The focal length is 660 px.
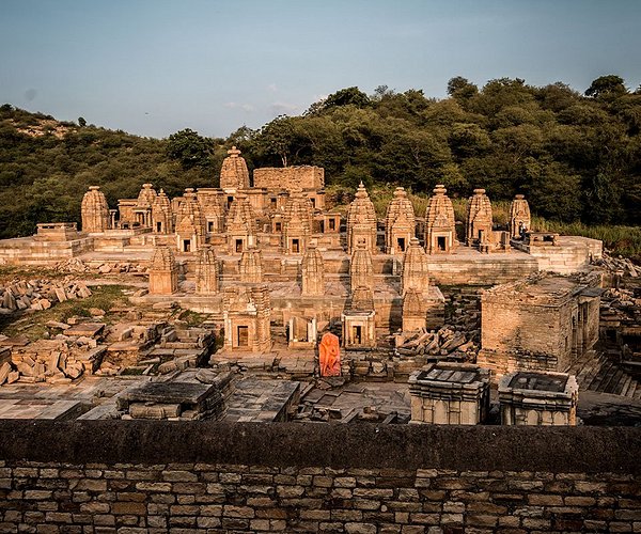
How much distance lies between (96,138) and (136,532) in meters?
78.7

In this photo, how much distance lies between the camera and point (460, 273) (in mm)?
29062

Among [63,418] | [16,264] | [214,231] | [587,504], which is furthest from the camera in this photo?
[214,231]

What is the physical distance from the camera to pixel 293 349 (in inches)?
790

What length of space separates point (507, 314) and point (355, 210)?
17.3 metres

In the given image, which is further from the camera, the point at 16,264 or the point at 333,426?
the point at 16,264

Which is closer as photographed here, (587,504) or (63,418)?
(587,504)

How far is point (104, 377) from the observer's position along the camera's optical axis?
1791 centimetres

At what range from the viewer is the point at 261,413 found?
9523 mm

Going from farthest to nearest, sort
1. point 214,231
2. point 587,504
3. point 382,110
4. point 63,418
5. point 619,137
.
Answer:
point 382,110 → point 619,137 → point 214,231 → point 63,418 → point 587,504

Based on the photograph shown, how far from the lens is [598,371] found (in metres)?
17.6

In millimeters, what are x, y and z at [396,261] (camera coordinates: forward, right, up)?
(29031, 3337, 257)

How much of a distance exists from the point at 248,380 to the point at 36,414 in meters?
3.72

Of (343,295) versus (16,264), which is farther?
(16,264)

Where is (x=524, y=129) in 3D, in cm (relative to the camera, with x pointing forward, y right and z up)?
(5031, 1541, 1039)

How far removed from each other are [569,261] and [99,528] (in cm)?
2916

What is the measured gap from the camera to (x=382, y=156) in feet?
164

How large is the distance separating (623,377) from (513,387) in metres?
11.3

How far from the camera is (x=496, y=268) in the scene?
95.1 ft

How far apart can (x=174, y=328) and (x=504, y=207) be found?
28740mm

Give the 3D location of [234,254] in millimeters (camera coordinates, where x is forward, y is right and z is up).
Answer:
(31859, -4123, 589)

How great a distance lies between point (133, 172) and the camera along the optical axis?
61.2 metres

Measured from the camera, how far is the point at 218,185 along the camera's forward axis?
53.2 metres
